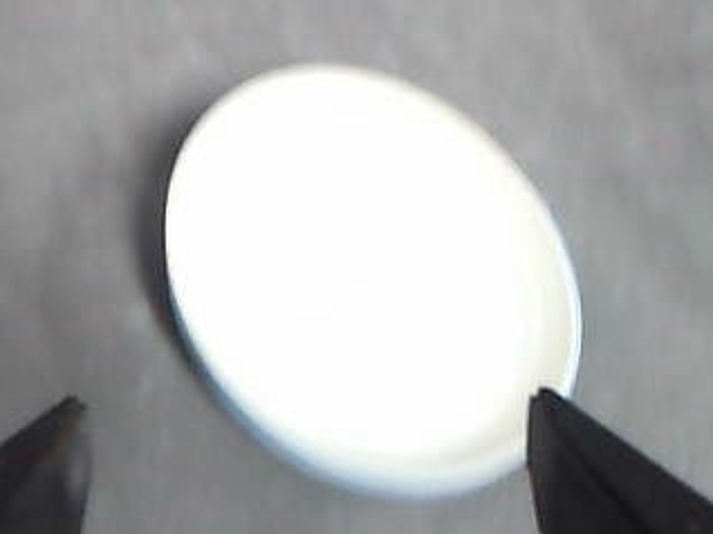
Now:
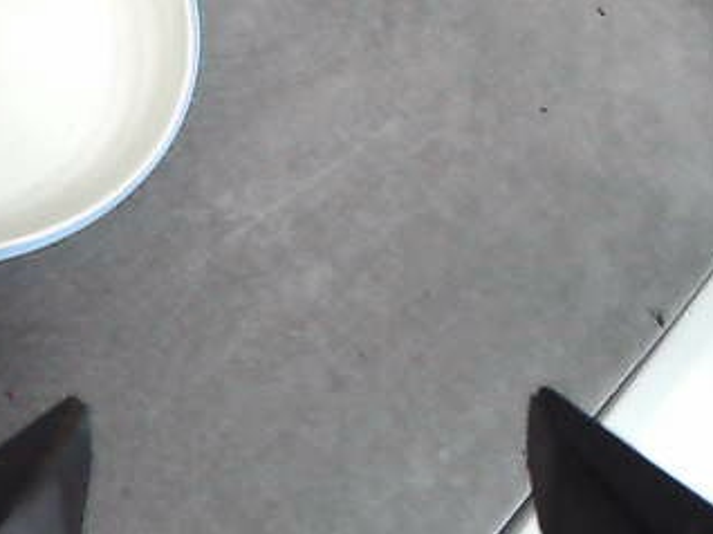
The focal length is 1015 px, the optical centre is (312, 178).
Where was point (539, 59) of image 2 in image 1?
[687, 414]
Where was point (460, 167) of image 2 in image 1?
hidden
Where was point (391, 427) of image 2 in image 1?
out of view
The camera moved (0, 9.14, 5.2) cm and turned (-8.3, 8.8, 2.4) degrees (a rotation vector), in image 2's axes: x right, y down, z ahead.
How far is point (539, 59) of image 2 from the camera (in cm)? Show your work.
Match in image 1: (687, 414)
Lens distortion: small
Without the rotation = (687, 414) rotated by (8.3, -8.8, -2.4) degrees = (518, 244)
Parallax in y = 244 − 59 = 185 px
Pixels from centre = 244 − 178 = 66 px
Depth = (focal length × move down − pixels from centre × move ahead) ÷ parallax = (1015 × 9.14 − 66 × 5.2) ÷ 185 = (9277.1 − 343.2) ÷ 185 = 8933.9 ÷ 185 = 48.3 cm
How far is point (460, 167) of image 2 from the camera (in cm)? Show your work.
Match in image 1: hidden, so can't triangulate
Depth ≈ 43.9 cm
